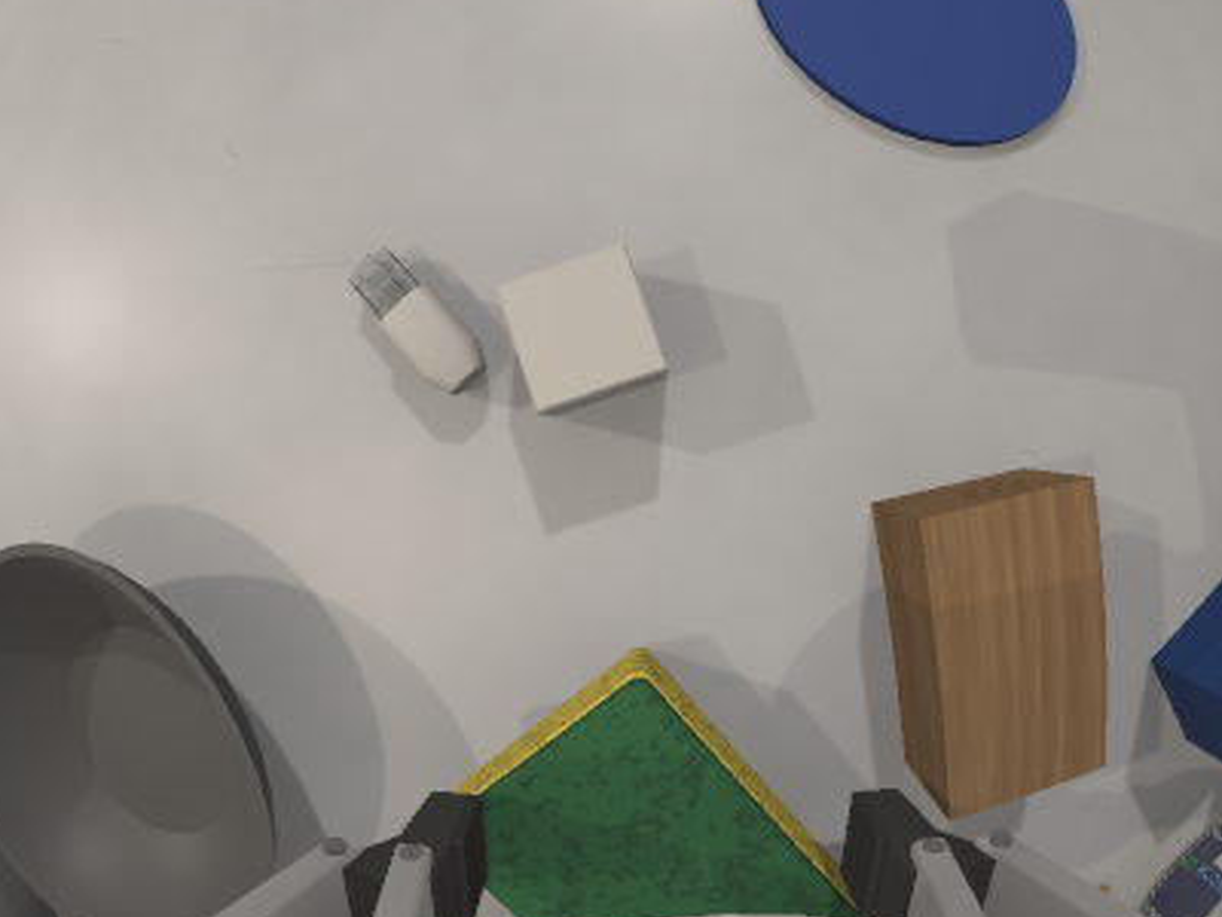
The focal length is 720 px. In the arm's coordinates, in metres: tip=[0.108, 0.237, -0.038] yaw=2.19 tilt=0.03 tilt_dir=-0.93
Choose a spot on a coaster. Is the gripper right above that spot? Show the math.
Coaster: at (927, 41)
Spot straight below the gripper: (667, 834)
Gap right in the image ≈ 0.068 m
Gap up in the image ≈ 0.194 m
Image right, in the arm's axes = (cos(yaw), sin(yaw)) = (cos(2.19), sin(2.19)) = (-0.580, 0.814)
Image up, in the arm's axes = (-sin(yaw), cos(yaw)) = (-0.814, -0.580)
Move = gap right · image right + gap up · image up = 0.068 · (-0.580, 0.814) + 0.194 · (-0.814, -0.580) = (-0.197, -0.057) m
New position = tip + move = (0.108, 0.237) + (-0.197, -0.057) = (-0.089, 0.180) m
Length of the move = √((-0.197)² + (-0.057)²) = 0.205 m
Lined up (within 0.02 m)? 0.205 ≥ 0.02, so no
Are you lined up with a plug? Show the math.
Plug: at (420, 325)
Spot straight below the gripper: (667, 834)
Gap right in the image ≈ -0.055 m
Gap up in the image ≈ 0.111 m
Image right, in the arm's axes = (cos(yaw), sin(yaw)) = (cos(2.19), sin(2.19)) = (-0.580, 0.814)
Image up, in the arm's axes = (-sin(yaw), cos(yaw)) = (-0.814, -0.580)
Move = gap right · image right + gap up · image up = -0.055 · (-0.580, 0.814) + 0.111 · (-0.814, -0.580) = (-0.058, -0.109) m
New position = tip + move = (0.108, 0.237) + (-0.058, -0.109) = (0.050, 0.128) m
Length of the move = √((-0.058)² + (-0.109)²) = 0.123 m
Lined up (within 0.02 m)? 0.123 ≥ 0.02, so no
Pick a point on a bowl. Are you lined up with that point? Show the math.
Bowl: at (105, 750)
Spot straight below the gripper: (667, 834)
Gap right in the image ≈ -0.176 m
Gap up in the image ≈ -0.007 m, after correcting for the viewing angle (in raw pixels, the point is above the landing spot)
Image right, in the arm's axes = (cos(yaw), sin(yaw)) = (cos(2.19), sin(2.19)) = (-0.580, 0.814)
Image up, in the arm's axes = (-sin(yaw), cos(yaw)) = (-0.814, -0.580)
Move = gap right · image right + gap up · image up = -0.176 · (-0.580, 0.814) + (-0.007) · (-0.814, -0.580) = (0.108, -0.139) m
New position = tip + move = (0.108, 0.237) + (0.108, -0.139) = (0.216, 0.098) m
Length of the move = √(0.108² + (-0.139)²) = 0.176 m
Lined up (within 0.02 m)? 0.176 ≥ 0.02, so no
